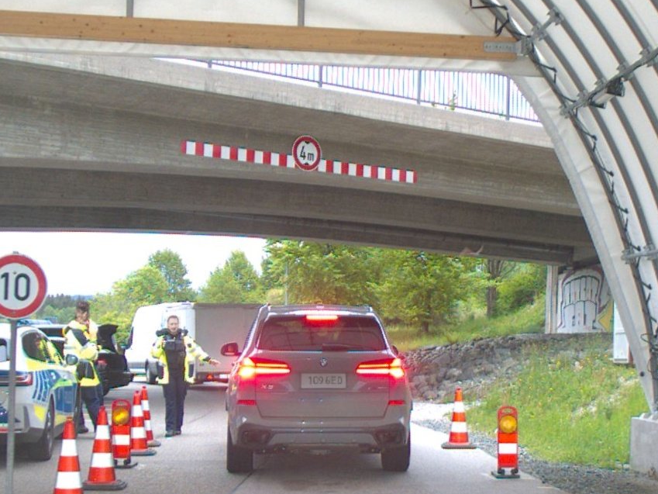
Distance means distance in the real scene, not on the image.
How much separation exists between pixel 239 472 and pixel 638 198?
5.24 meters

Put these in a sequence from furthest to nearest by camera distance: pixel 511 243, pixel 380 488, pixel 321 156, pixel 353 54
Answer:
1. pixel 511 243
2. pixel 321 156
3. pixel 353 54
4. pixel 380 488

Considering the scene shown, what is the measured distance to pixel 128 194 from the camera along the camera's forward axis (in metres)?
31.1

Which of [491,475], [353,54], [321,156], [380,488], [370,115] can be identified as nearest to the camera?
[380,488]

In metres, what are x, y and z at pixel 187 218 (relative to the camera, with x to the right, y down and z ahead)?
(-4.18, -0.79, 37.60)

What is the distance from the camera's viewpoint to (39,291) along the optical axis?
8.44 m

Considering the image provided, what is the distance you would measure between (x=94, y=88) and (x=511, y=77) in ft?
38.8

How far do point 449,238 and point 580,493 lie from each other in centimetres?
3029

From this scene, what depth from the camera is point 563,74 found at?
14219 mm

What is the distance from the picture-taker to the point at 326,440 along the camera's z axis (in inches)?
492

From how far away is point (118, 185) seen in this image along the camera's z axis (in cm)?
3108

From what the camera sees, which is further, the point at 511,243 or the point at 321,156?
the point at 511,243

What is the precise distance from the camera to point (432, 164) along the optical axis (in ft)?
97.5

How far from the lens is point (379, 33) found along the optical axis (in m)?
14.4

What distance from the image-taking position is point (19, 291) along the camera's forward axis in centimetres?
845

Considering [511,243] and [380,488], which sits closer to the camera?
[380,488]

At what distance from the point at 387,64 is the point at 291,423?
4331 mm

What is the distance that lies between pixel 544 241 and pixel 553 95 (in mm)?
25260

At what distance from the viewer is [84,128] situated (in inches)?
995

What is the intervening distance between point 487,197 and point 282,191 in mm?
5723

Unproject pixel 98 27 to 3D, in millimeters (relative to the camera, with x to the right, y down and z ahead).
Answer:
(-2530, -2293, 14098)

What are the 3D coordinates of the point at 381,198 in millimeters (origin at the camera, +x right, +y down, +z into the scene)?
(1477, -1277, 35117)
